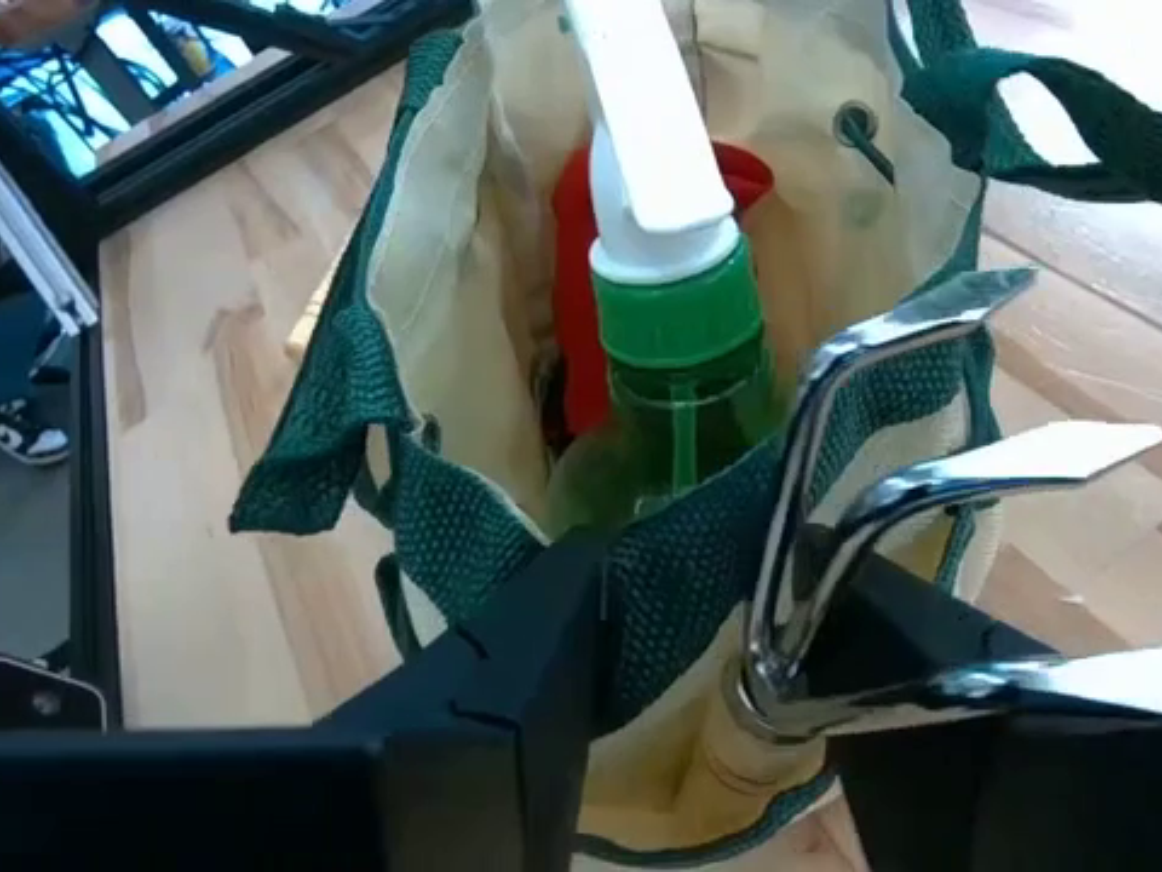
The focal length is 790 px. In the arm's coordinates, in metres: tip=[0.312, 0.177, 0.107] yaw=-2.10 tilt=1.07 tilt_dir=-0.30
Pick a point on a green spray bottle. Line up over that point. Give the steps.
Green spray bottle: pixel (679, 342)
Where the gripper would land: (856, 777)
Error right in the picture ~ 0.001 m
Error up in the picture ~ 0.026 m
Picture right, in the arm's axes = (cos(yaw), sin(yaw)) = (cos(-2.10), sin(-2.10)) = (-0.505, -0.863)
Picture up, in the arm's axes = (-sin(yaw), cos(yaw)) = (0.863, -0.505)
Move = error right * picture right + error up * picture up = 0.001 * (-0.505, -0.863) + 0.026 * (0.863, -0.505) = (0.022, -0.014) m
New position = tip + move = (0.312, 0.177) + (0.022, -0.014) = (0.334, 0.163) m
Distance to move = sqrt(0.022**2 + (-0.014)**2) = 0.026 m
Lined up before the move (within 0.02 m)? 0.026 >= 0.02, so no
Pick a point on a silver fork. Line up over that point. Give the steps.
Silver fork: pixel (1005, 461)
Where the gripper would land: (856, 777)
Error right in the picture ~ 0.036 m
Error up in the picture ~ -0.010 m (measured parallel to the ground, though from here the point appears above the landing spot)
Picture right, in the arm's axes = (cos(yaw), sin(yaw)) = (cos(-2.10), sin(-2.10)) = (-0.505, -0.863)
Picture up, in the arm's axes = (-sin(yaw), cos(yaw)) = (0.863, -0.505)
Move = error right * picture right + error up * picture up = 0.036 * (-0.505, -0.863) + (-0.010) * (0.863, -0.505) = (-0.027, -0.026) m
New position = tip + move = (0.312, 0.177) + (-0.027, -0.026) = (0.285, 0.151) m
Distance to move = sqrt((-0.027)**2 + (-0.026)**2) = 0.037 m
Lined up before the move (within 0.02 m)? 0.037 >= 0.02, so no
